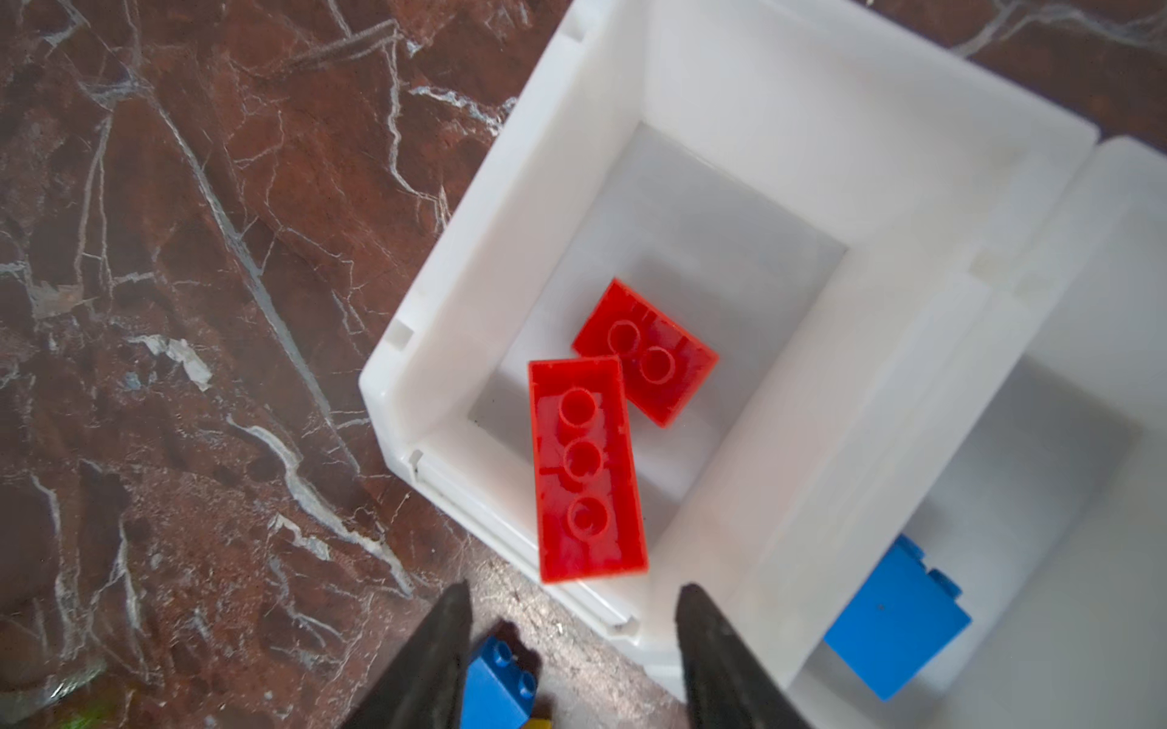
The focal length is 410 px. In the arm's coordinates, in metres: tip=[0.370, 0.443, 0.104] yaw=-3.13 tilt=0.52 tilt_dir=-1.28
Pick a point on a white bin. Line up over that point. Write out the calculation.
White bin: pixel (763, 158)
Spot straight below the gripper: (584, 563)
Gap right in the image ≈ 0.059 m
Gap up in the image ≈ 0.123 m
Image right, in the arm's axes = (cos(yaw), sin(yaw)) = (cos(-3.13), sin(-3.13)) = (-1.000, -0.012)
Image up, in the arm's axes = (-sin(yaw), cos(yaw)) = (0.012, -1.000)
Move = gap right · image right + gap up · image up = 0.059 · (-1.000, -0.012) + 0.123 · (0.012, -1.000) = (-0.058, -0.124) m
New position = tip + move = (0.370, 0.443) + (-0.058, -0.124) = (0.312, 0.319) m
Length of the move = √((-0.058)² + (-0.124)²) = 0.137 m
Lined up before the move (within 0.02 m)? 0.137 ≥ 0.02, so no
